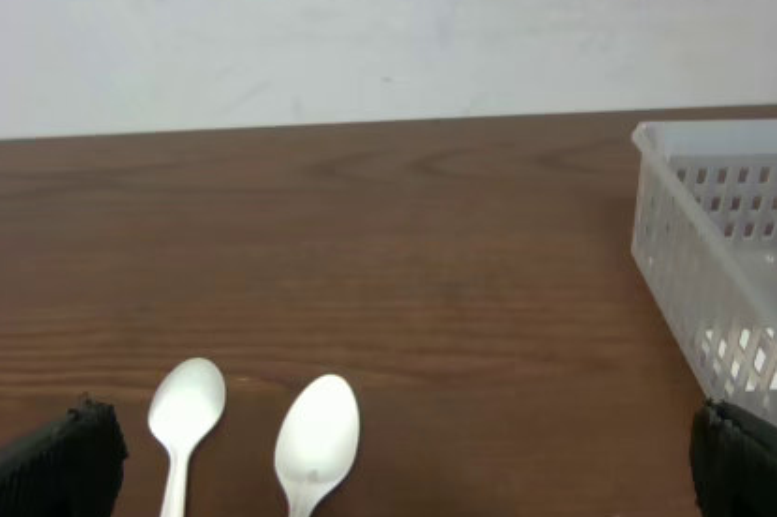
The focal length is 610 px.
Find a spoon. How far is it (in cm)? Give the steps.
Pixel: (317, 435)
Edges: (275, 457), (344, 474)
Size in the image = sqrt((344 - 275)^2 + (474 - 457)^2) = 71 px
Physical size: about 3.3 cm
Distance = focal length * physical size / size in the image = 610 * 3.3 / 71 = 28.4 cm
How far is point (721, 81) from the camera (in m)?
0.609
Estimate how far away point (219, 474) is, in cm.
27.9
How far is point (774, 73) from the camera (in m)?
0.607
